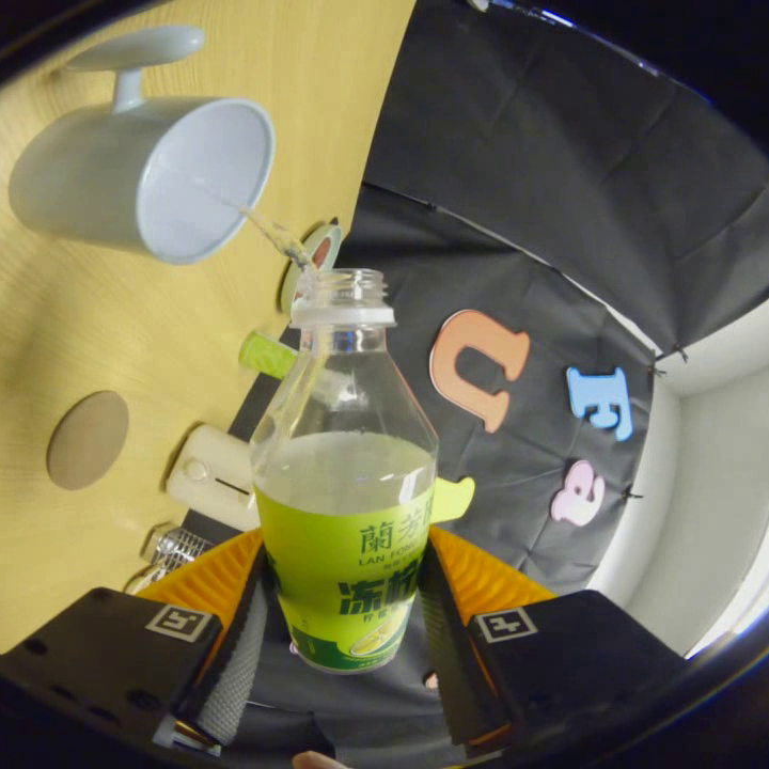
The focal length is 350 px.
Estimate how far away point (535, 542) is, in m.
0.861
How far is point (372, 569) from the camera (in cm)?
9.2
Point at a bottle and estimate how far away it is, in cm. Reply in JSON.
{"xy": [343, 441], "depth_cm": 9.2}
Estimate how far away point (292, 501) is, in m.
0.090
